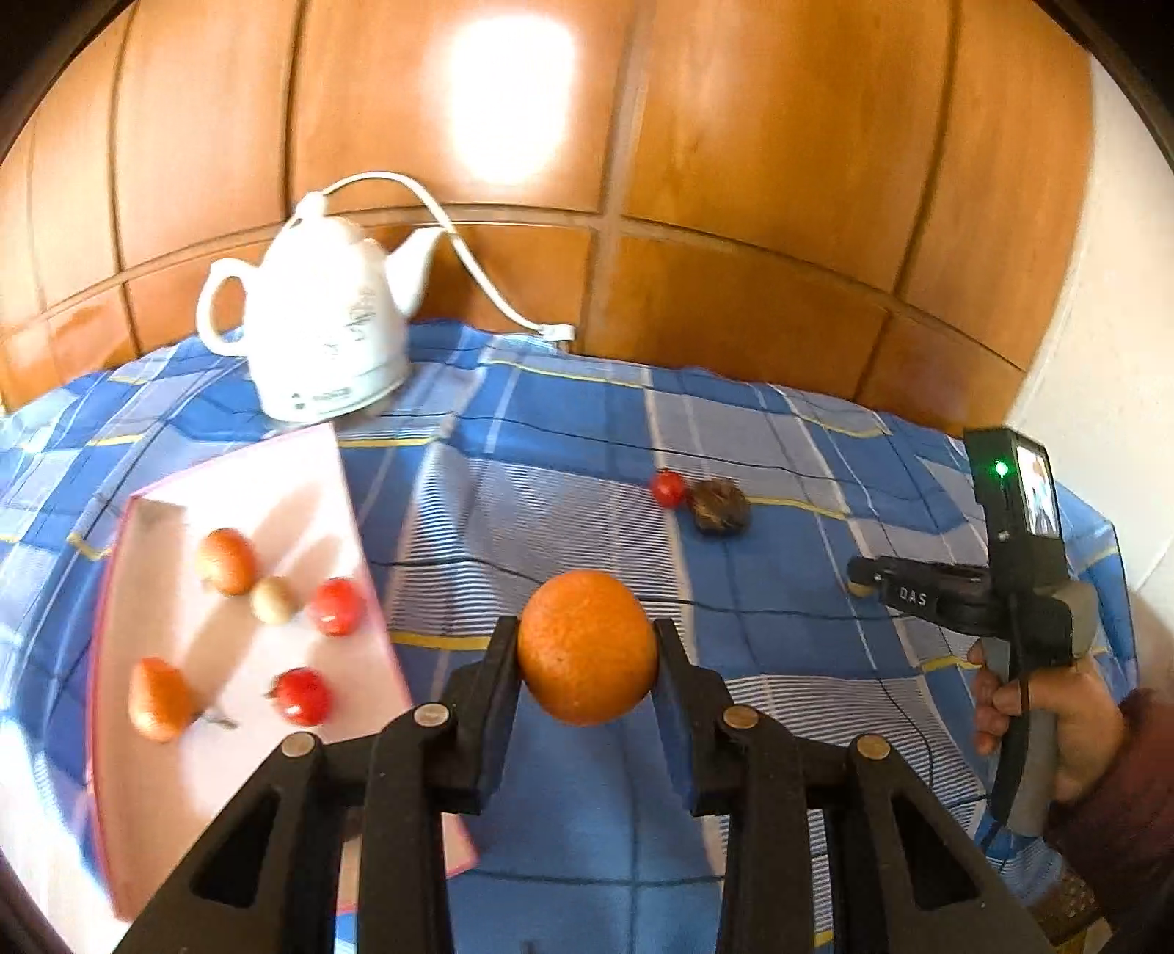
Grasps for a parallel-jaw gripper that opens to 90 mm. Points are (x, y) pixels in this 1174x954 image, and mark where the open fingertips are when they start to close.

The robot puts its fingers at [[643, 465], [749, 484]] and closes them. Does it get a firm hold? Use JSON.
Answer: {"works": false, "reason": "misses"}

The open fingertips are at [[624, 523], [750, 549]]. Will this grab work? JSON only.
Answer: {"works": false, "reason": "misses"}

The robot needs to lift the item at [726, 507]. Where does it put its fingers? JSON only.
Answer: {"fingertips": [[639, 497], [755, 508]]}

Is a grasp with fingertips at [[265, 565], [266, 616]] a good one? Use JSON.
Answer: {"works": false, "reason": "finger_hits_object"}

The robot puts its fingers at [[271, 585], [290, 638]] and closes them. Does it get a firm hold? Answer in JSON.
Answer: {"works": true}

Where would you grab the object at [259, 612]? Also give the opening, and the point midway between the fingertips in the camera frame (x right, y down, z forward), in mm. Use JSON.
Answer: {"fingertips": [[245, 621], [311, 589]], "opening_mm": 46, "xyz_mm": [-168, 51, 204]}

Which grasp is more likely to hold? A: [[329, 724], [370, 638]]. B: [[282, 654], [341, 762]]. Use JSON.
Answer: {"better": "B", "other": "finger_hits_object"}

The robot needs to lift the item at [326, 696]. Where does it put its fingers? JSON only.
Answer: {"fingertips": [[275, 738], [344, 670]]}

